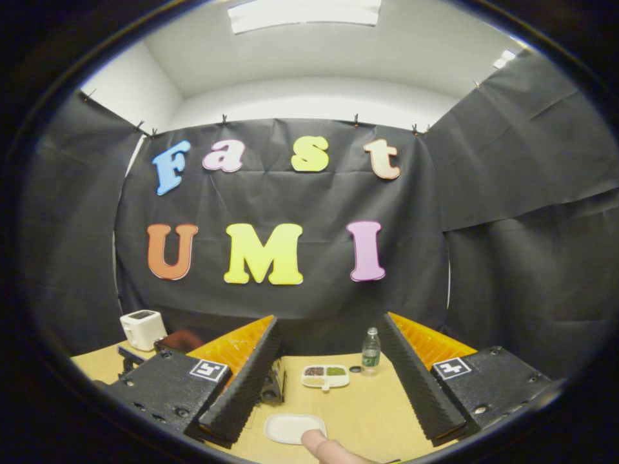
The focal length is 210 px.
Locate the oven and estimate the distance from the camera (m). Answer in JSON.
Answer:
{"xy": [273, 383], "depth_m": 0.406}

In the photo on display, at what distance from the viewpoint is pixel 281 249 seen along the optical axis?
926 mm

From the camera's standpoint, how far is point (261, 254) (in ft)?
3.00

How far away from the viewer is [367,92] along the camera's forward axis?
4.070 feet

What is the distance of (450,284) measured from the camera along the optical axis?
0.84 m

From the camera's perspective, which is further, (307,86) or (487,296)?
(307,86)

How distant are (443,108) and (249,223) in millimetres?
1890

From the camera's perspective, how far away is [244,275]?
880 millimetres

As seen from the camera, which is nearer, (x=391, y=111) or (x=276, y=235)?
(x=276, y=235)

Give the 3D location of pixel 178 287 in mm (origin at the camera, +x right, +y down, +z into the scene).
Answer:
(-642, 300, 823)

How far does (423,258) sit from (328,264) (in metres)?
0.49

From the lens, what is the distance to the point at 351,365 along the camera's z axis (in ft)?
2.18

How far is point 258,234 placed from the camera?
0.94 metres

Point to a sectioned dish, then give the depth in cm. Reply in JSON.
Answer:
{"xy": [325, 376], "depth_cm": 57.8}

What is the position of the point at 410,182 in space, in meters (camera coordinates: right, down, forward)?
(0.548, -0.316, 1.004)

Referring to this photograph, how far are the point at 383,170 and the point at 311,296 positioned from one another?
0.82 m

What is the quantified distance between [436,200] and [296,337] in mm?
1086

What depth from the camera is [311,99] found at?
120.1cm

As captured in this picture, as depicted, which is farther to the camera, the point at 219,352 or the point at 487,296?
the point at 487,296

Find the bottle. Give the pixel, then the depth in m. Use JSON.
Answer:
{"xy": [370, 351], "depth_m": 0.559}
